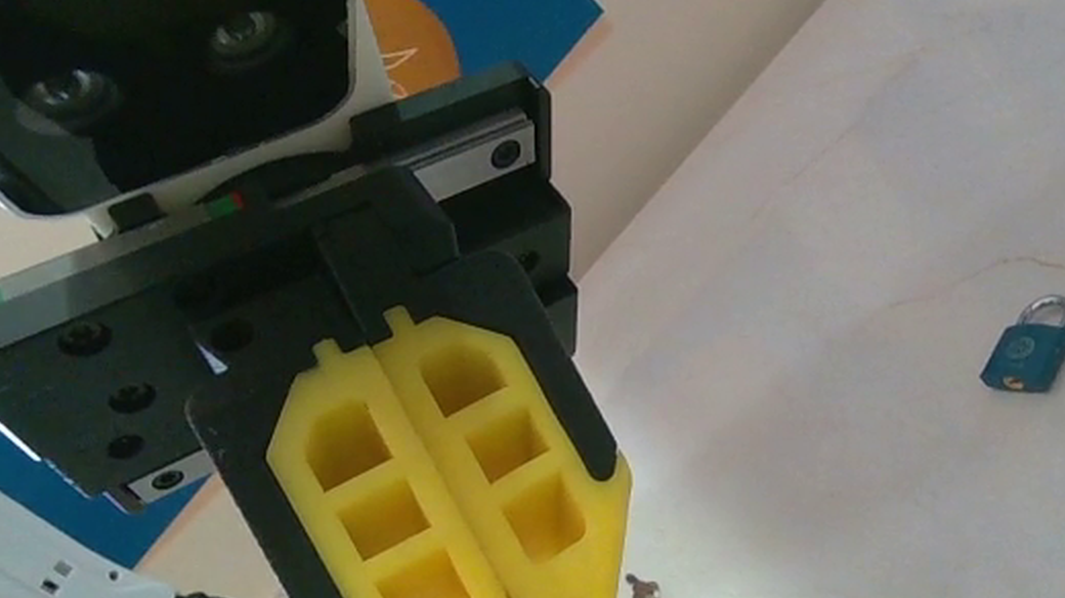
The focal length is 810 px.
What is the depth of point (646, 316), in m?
0.578
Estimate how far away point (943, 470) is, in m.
0.307
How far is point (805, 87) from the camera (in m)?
0.620
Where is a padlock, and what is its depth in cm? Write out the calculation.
Location: (1025, 363)
Edge pixels: (1005, 330), (1064, 360)
Apparent size = sqrt((1064 - 1005)^2 + (360 - 330)^2) = 66 px
Physical size: about 2.4 cm
Distance = focal length * physical size / apparent size = 810 * 2.4 / 66 = 29.5 cm
